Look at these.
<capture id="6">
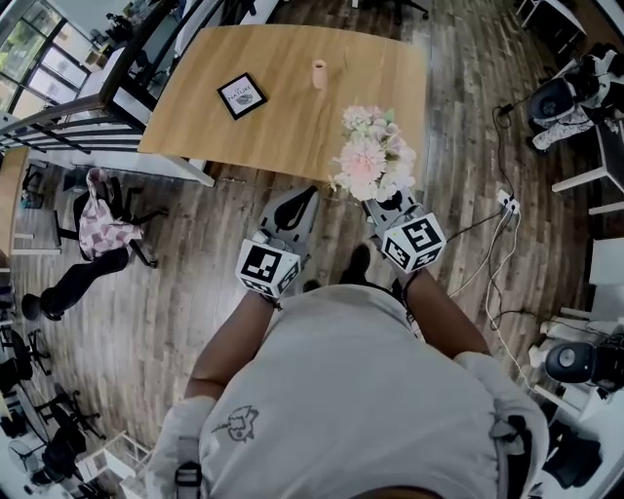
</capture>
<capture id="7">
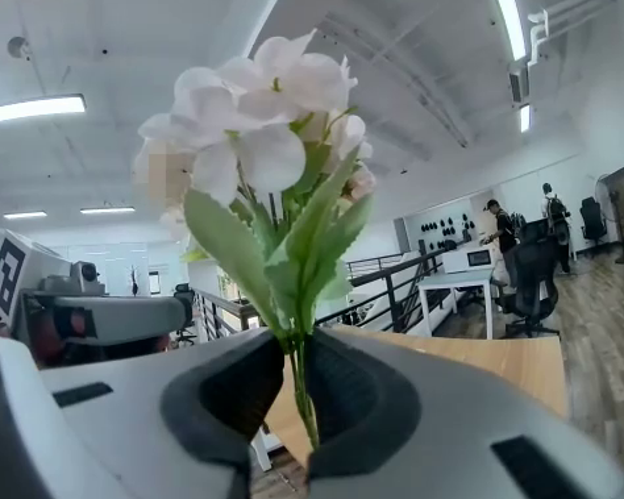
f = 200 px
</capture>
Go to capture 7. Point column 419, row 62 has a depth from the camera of 1.77 m.
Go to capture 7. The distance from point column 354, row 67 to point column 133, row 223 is 5.79 m.
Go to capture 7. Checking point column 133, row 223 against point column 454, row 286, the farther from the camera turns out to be point column 133, row 223.
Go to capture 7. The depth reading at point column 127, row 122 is 1.88 m.
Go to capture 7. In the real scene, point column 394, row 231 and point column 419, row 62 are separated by 5.24 m, point to point.
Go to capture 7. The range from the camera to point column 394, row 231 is 6.52 m.
